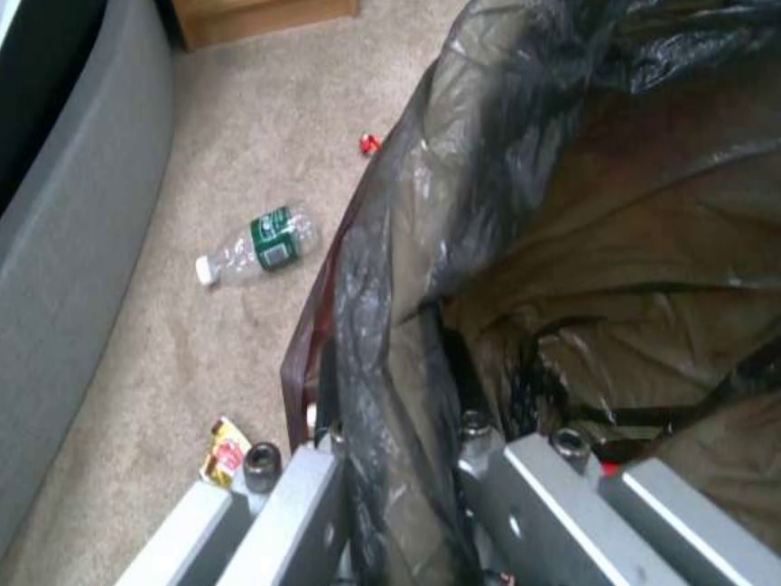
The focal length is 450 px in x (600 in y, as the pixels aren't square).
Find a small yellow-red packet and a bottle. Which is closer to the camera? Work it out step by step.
Small yellow-red packet: at (222, 464), depth ≈ 54.7 cm
Bottle: at (280, 237), depth ≈ 67.1 cm
Depths: 54.7 < 67.1
Answer: small yellow-red packet
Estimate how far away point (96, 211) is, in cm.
64.5
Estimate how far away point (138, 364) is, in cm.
68.1
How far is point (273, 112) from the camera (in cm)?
89.5
